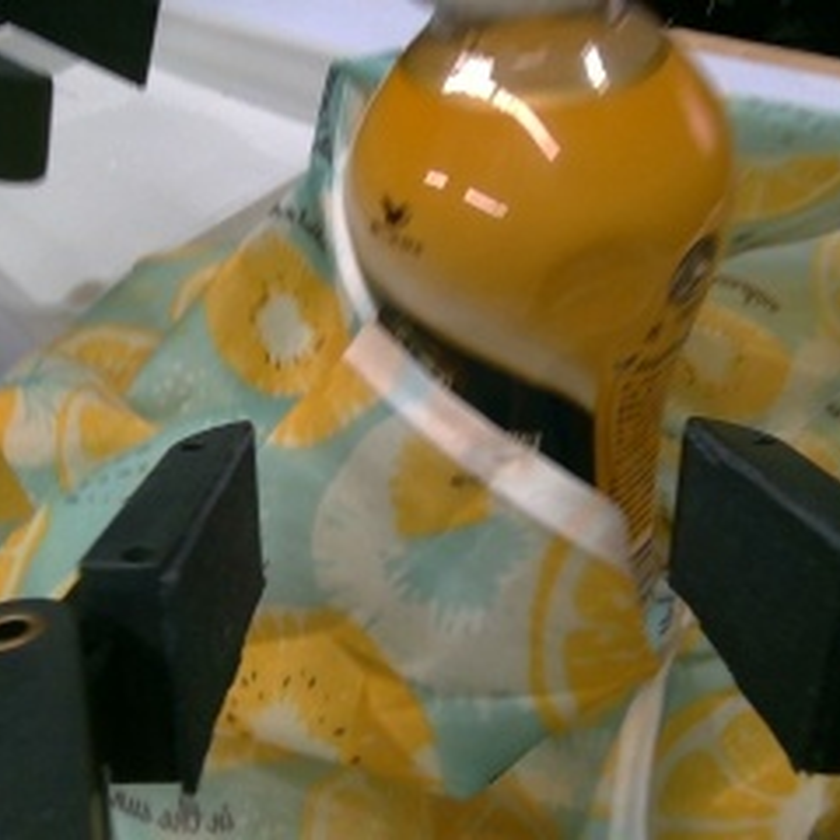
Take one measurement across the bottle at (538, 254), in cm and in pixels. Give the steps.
Physical span ≈ 5.2 cm
Edge pixels: (353, 210), (700, 293)
Span in the image = √((700 - 353)² + (293 - 210)²) = 357 px
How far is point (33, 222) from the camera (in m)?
0.380
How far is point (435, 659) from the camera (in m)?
0.131
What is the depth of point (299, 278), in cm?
18.7
